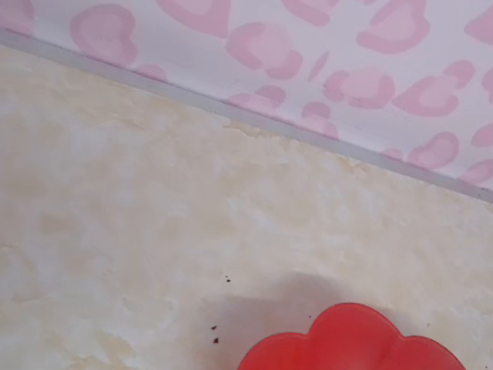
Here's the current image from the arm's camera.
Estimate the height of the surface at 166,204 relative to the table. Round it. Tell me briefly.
It's 0.00 metres up.
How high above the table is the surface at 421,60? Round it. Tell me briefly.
It's 0.10 metres up.
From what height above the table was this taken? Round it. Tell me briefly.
The camera is at 0.34 metres.
